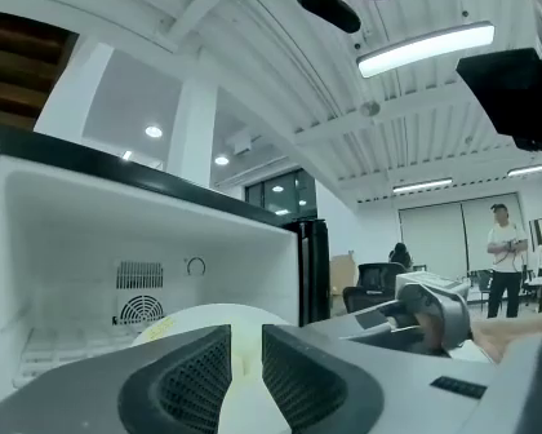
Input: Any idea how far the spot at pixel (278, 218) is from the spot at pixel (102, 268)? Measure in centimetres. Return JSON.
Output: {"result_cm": 31.7}
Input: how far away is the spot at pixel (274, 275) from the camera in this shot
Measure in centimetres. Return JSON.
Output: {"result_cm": 37.9}
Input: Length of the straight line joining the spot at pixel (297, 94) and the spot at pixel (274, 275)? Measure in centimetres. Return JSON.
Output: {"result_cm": 349.3}
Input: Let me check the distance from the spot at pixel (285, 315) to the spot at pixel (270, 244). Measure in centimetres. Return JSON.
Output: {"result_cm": 14.6}
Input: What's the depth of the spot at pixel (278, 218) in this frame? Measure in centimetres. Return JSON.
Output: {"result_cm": 35.0}
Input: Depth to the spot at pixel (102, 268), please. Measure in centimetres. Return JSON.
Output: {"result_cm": 24.6}
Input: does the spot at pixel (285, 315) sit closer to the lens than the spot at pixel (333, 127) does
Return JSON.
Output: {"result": true}
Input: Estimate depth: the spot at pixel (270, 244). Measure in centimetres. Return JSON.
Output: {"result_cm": 38.8}
